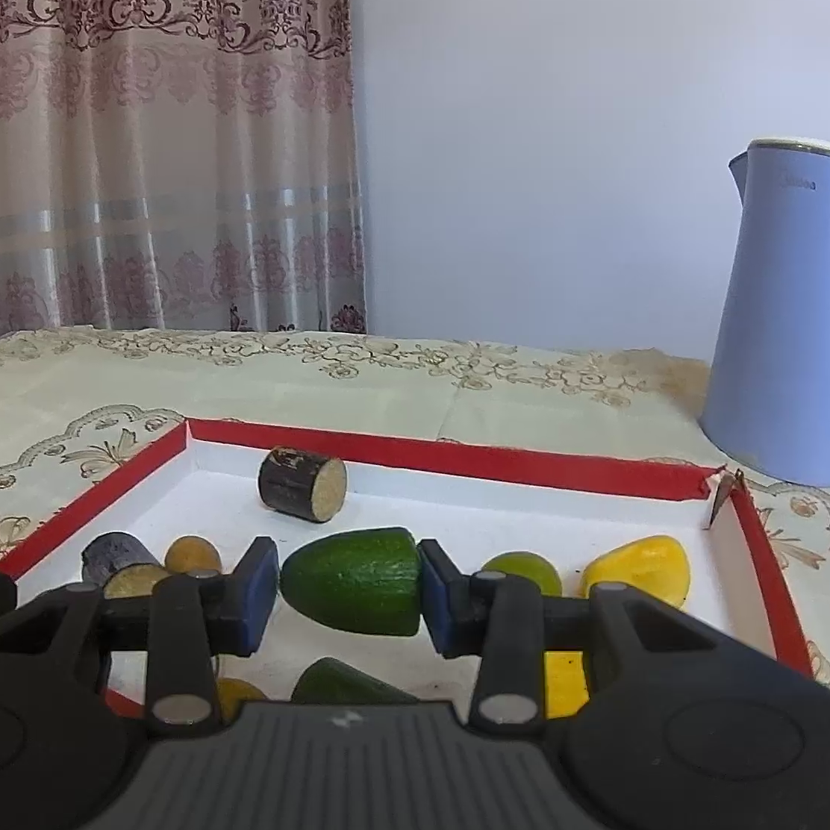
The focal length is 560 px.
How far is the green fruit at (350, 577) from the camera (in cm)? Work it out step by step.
Physical span ≈ 2.5 cm
Opposite edges: (350, 531), (350, 631)
Span in pixels = 631 − 531 = 100 px
Depth = focal length × physical span / span in pixels = 560 × 2.5 / 100 = 14.0 cm
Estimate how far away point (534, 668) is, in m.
0.064
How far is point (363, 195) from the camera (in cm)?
126.8
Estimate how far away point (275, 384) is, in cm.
47.6
